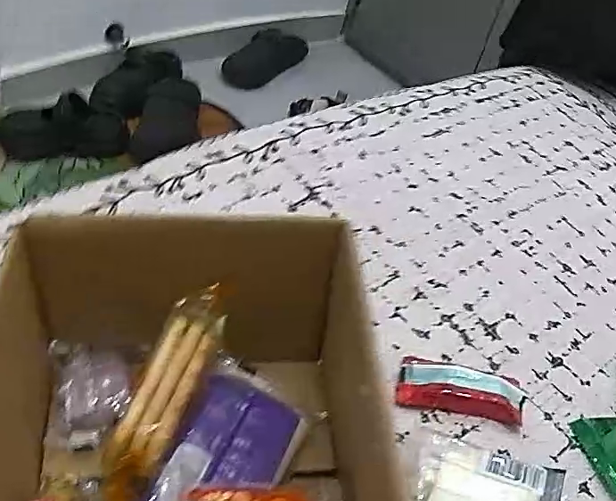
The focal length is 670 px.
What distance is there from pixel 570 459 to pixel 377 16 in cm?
153.8

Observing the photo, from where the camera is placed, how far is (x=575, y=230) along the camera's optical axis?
487 millimetres

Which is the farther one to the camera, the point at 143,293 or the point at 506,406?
the point at 506,406

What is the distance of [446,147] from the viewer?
1.794 feet

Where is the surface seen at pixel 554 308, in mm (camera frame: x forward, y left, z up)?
(421, -164, -37)

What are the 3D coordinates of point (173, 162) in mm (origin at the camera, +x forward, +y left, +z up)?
(468, 97, 64)

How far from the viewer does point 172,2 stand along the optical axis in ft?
4.717

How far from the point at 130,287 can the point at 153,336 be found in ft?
0.105

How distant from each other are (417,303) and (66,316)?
21.1 cm

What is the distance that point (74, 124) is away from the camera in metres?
1.170

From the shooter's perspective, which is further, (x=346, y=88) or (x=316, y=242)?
(x=346, y=88)

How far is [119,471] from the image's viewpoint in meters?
0.251

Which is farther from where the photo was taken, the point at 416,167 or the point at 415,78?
the point at 415,78

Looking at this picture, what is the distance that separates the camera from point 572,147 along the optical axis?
0.578 m

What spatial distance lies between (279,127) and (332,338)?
248mm

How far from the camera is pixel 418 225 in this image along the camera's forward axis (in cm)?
46.5

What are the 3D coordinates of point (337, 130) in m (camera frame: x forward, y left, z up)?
(0.530, -0.022, 0.097)

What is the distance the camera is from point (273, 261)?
307mm

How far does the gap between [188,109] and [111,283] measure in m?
1.071

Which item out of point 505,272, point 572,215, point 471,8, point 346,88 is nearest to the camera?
point 505,272

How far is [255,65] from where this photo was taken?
1520 millimetres

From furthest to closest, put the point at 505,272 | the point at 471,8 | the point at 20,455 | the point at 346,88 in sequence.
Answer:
the point at 346,88 → the point at 471,8 → the point at 505,272 → the point at 20,455

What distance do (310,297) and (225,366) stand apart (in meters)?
0.054
